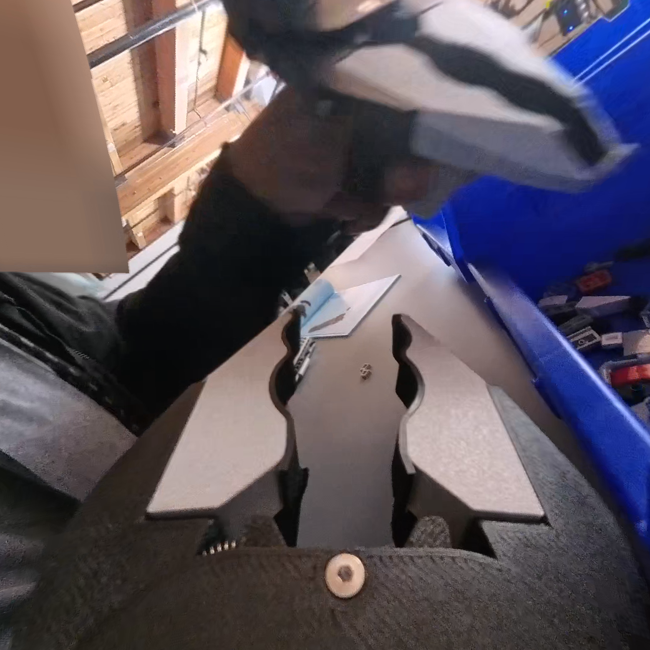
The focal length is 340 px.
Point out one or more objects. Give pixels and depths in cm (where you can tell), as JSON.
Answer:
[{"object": "open booklet", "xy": [349, 304]}, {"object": "grey table", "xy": [345, 443], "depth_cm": 26.2}, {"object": "small dark assembly", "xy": [306, 354]}]

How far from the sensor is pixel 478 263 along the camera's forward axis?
0.727 ft

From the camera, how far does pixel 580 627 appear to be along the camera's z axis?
0.042m

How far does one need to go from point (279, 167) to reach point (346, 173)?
45 mm

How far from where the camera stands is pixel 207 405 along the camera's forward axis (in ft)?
0.282

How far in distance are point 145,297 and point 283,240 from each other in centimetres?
17.1

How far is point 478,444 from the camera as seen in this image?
0.240ft

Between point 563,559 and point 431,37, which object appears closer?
point 563,559

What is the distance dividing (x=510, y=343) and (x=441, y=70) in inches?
6.30

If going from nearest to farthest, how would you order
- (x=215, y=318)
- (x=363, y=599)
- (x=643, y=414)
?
(x=363, y=599)
(x=643, y=414)
(x=215, y=318)

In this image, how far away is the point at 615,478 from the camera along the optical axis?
0.078m

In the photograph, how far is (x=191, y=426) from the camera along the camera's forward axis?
8.0 centimetres

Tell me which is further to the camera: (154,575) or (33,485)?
(33,485)

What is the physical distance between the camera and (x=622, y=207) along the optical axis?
201 mm

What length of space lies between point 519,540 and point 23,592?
257 millimetres

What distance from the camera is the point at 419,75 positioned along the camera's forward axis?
0.426ft

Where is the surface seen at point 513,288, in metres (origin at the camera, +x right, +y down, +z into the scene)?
(0.100, -0.019, 0.173)

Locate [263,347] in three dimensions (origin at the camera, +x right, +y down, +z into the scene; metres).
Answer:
(-0.019, 0.008, 0.109)
